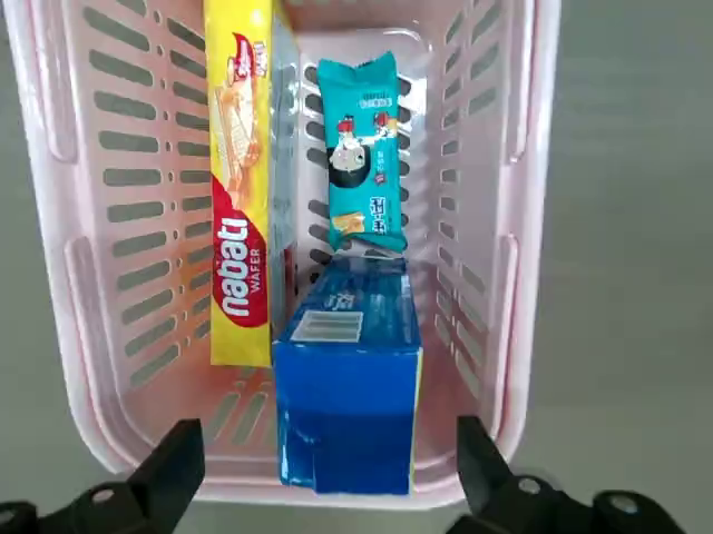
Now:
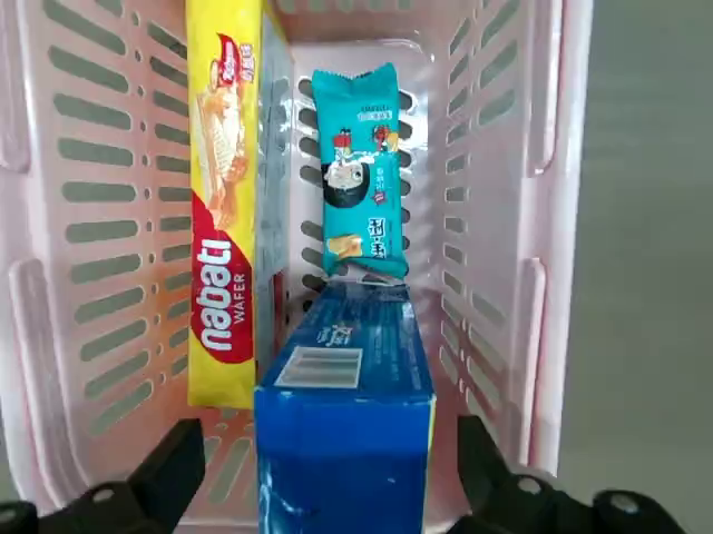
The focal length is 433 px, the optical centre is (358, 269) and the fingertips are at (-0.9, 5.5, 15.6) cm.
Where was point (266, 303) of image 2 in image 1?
[278, 274]
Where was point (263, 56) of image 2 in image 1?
[273, 50]
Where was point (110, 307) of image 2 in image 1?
[144, 278]
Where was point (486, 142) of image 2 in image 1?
[474, 131]
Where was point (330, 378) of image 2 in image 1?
[335, 335]
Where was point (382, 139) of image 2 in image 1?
[382, 125]
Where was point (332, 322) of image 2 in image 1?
[337, 290]
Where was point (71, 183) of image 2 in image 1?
[110, 169]
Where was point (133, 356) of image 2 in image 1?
[162, 321]
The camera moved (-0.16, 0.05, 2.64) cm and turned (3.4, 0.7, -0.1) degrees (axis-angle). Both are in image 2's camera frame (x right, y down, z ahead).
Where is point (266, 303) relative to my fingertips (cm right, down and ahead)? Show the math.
In image 1: (278, 274)
Lens distortion: small
Without the rotation = (278, 274) rotated by (-3.4, -0.7, 0.1) degrees = (272, 300)
Parallax in x = 272 − 266 = 6 px, too small to triangulate
Depth by eye ≈ 23.4 cm
Right of the camera = (x − centre x) × depth ÷ focal length = (266 − 358) × 23.4 ÷ 433 = -5.0 cm
Down from the camera = (y − centre y) × depth ÷ focal length = (303 − 269) × 23.4 ÷ 433 = 1.8 cm
Offset = (right, down, depth) − fingertips = (-5.0, 1.8, 23.4) − (-0.9, 5.5, 15.6) = (-4.1, -3.7, 7.8) cm
Between the fingers? no
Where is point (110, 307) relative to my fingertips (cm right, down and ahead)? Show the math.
In image 1: (144, 278)
Lens distortion: small
Without the rotation = (144, 278) rotated by (-3.4, -0.7, 0.1) degrees = (137, 304)
Parallax in x = 137 − 110 = 27 px
Pixels from centre = 137 − 358 = -221 px
Depth = (focal length × move right − pixels from centre × move ahead) ÷ parallax = (433 × (-0.16) − (-221) × 2.64) ÷ 27 = (-69.28 − (-583.44)) ÷ 27 = 514.16 ÷ 27 = 19.0 cm
Right of the camera = (x − centre x) × depth ÷ focal length = (110 − 358) × 19.0 ÷ 433 = -10.9 cm
Down from the camera = (y − centre y) × depth ÷ focal length = (307 − 269) × 19.0 ÷ 433 = 1.7 cm
Offset = (right, down, depth) − fingertips = (-10.9, 1.7, 19.0) − (-0.9, 5.5, 15.6) = (-10.0, -3.8, 3.4) cm
Between the fingers? no
